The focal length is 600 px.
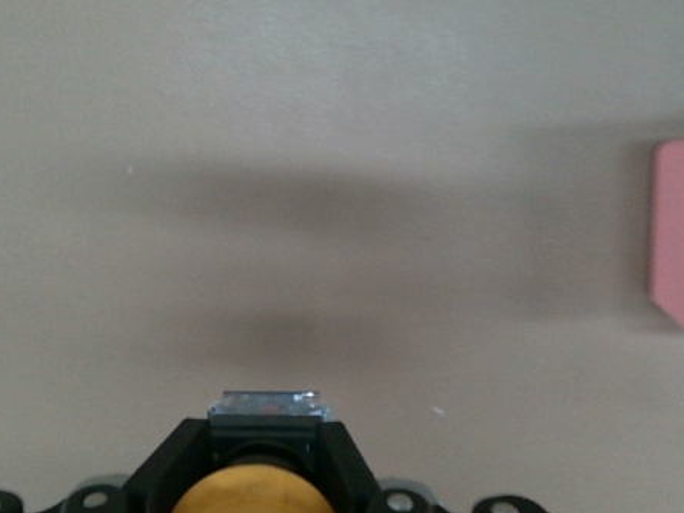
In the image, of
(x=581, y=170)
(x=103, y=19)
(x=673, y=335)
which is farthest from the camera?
(x=673, y=335)

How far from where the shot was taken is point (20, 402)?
354mm

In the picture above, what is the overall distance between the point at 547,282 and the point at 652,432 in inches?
4.64

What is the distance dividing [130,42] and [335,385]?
0.743ft

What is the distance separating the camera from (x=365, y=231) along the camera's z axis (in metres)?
0.339

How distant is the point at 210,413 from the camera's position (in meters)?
0.167

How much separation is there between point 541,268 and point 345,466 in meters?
0.246

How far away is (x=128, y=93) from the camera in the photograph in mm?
315

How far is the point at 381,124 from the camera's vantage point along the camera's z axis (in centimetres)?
32.5

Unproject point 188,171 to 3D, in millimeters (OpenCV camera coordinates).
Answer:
(-86, -47, 326)

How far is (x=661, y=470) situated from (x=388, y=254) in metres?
0.219

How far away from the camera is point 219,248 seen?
0.337m

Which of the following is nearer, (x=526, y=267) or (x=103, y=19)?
(x=103, y=19)

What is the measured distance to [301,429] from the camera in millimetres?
164

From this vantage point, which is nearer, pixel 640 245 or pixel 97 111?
pixel 97 111

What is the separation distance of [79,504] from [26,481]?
1.017 ft

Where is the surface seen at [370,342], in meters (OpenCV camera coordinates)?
(0.016, 0.050, 0.354)

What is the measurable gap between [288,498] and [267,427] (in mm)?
34

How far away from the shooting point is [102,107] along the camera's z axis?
316 mm

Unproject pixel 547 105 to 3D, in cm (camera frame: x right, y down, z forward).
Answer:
(11.1, -8.2, 32.7)

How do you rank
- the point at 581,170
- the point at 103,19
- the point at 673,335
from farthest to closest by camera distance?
the point at 673,335
the point at 581,170
the point at 103,19

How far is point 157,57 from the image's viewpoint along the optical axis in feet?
1.023

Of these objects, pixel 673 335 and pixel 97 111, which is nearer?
pixel 97 111
